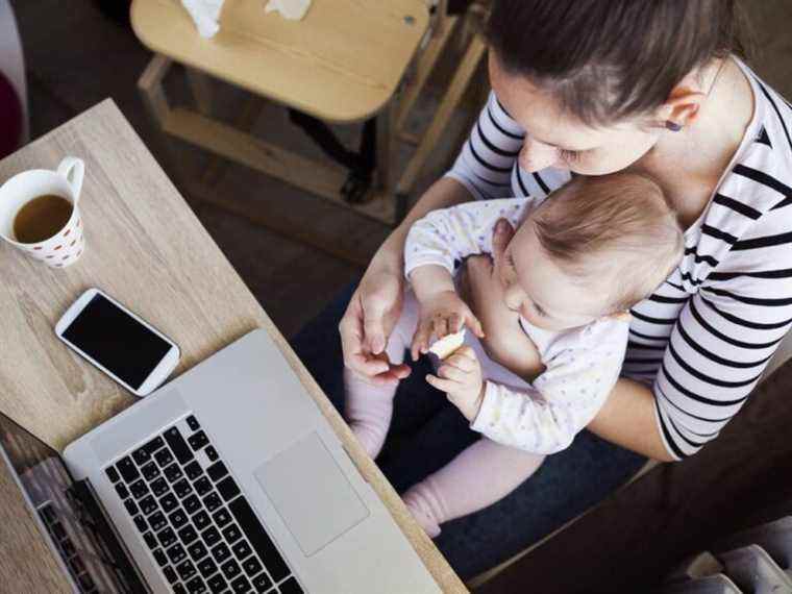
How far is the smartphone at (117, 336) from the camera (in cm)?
90.2
